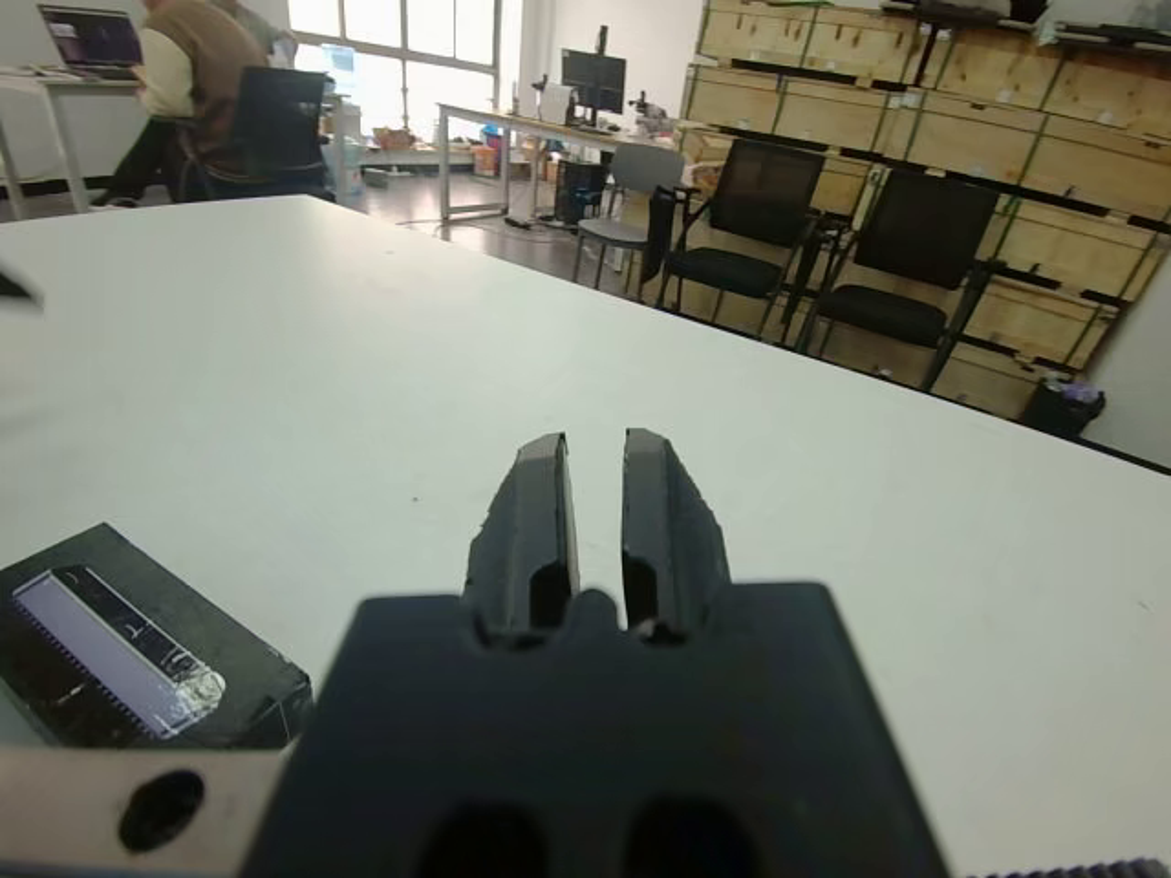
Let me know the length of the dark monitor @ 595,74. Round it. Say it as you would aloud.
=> forty-seven centimetres
